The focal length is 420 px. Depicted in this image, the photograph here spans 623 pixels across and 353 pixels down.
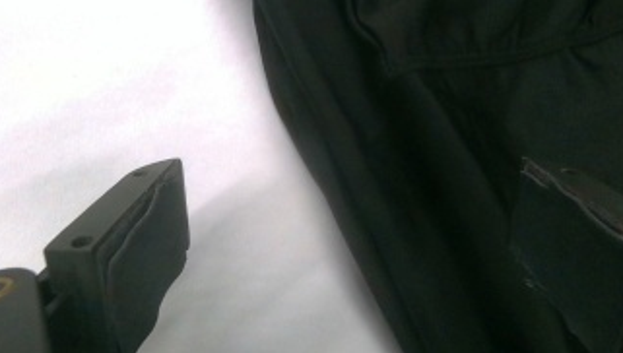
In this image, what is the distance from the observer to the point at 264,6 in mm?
130

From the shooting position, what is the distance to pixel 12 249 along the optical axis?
0.108 meters

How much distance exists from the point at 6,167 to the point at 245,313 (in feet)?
0.252

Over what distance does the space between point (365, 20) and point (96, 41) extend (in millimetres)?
90

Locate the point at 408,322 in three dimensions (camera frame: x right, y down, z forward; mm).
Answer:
(26, 40, 116)

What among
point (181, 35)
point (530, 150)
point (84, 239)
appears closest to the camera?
point (84, 239)

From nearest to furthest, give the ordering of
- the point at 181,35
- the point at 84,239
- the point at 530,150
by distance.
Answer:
1. the point at 84,239
2. the point at 181,35
3. the point at 530,150

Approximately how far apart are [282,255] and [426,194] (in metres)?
0.049

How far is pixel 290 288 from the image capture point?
0.122 m

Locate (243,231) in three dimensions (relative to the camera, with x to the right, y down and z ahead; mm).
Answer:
(-20, 16, 123)

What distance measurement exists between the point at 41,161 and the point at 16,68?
0.031 meters

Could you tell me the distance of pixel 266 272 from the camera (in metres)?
0.122

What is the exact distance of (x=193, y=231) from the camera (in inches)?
4.73

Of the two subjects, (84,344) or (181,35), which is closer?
(84,344)

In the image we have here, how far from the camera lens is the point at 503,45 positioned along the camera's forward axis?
169 millimetres

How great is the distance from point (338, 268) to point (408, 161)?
41 mm

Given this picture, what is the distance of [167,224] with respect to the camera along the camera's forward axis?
0.270 feet

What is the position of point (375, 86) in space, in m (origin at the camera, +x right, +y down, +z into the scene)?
(0.021, -0.030, 0.140)

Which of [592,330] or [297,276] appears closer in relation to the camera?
[592,330]

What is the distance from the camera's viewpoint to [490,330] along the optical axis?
0.408 feet

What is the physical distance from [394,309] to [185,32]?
4.24 inches

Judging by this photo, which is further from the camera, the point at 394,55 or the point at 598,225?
the point at 394,55

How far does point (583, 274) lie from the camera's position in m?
0.073
